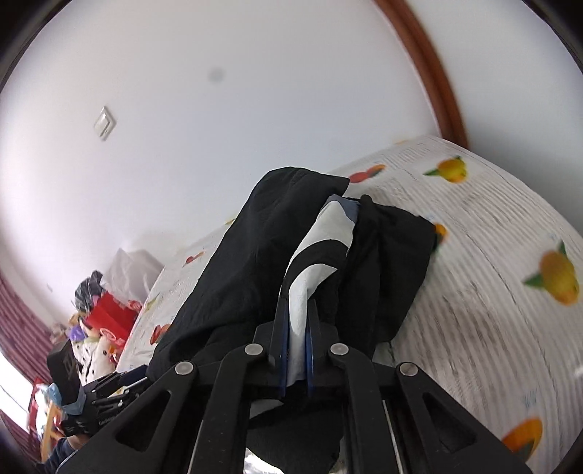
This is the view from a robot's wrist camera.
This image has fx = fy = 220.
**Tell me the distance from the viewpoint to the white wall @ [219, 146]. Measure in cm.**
47.6 centimetres.

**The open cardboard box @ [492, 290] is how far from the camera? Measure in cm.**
Not in the image.

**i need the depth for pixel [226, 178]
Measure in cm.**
52.6 centimetres.

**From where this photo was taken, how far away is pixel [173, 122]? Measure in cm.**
43.3 centimetres.

